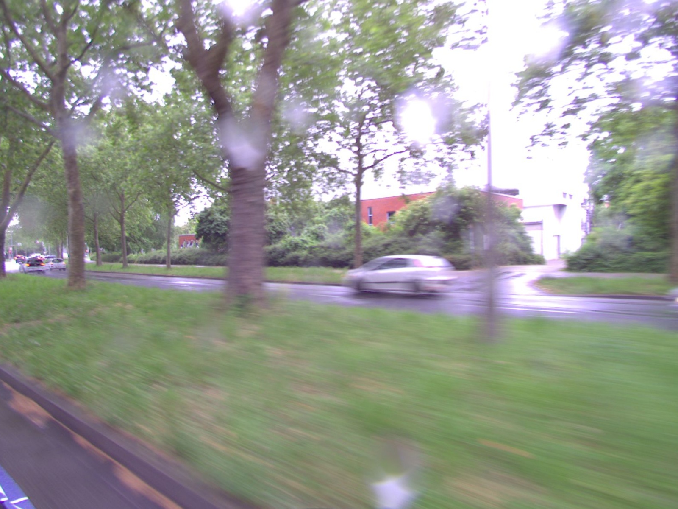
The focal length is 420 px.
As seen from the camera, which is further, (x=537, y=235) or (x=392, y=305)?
(x=537, y=235)

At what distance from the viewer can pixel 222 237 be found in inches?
1693

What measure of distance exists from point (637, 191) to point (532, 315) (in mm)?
15553

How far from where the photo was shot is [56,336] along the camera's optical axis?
7.12 metres

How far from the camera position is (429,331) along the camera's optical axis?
774 cm

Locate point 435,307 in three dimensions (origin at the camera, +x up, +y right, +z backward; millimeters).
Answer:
(-1719, 3224, -14336)

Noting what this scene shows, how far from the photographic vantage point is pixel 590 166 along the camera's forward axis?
106 feet

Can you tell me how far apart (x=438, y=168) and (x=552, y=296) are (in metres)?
9.64

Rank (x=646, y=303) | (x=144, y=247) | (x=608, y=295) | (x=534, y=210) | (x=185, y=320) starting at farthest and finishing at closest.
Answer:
(x=144, y=247) → (x=534, y=210) → (x=608, y=295) → (x=646, y=303) → (x=185, y=320)

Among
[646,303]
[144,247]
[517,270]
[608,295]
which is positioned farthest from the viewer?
[144,247]

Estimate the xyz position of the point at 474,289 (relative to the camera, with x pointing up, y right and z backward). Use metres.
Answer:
(-1.16, 4.58, -14.57)

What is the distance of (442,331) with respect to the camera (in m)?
8.17

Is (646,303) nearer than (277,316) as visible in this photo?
No

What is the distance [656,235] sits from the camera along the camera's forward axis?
68.3 feet

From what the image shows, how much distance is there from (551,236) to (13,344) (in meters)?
49.1

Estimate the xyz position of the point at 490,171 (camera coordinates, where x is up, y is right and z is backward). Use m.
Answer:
(0.89, 1.67, -4.77)

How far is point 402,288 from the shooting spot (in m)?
15.1

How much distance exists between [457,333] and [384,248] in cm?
2238

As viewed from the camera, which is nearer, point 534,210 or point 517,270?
point 517,270

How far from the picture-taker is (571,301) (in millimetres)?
14884

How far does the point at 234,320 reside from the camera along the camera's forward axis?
6.92 meters

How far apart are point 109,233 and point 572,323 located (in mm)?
64481

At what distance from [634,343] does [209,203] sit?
1428 inches
